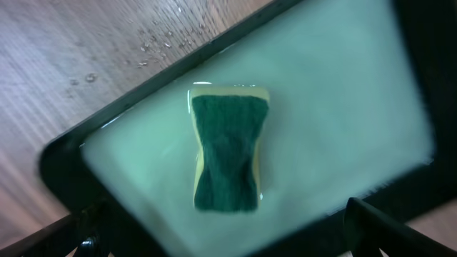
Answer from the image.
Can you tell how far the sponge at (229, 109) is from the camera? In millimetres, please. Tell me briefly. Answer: About 157mm from the camera.
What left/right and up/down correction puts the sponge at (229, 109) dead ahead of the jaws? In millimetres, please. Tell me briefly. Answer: The offset is 1mm to the right and 15mm up.
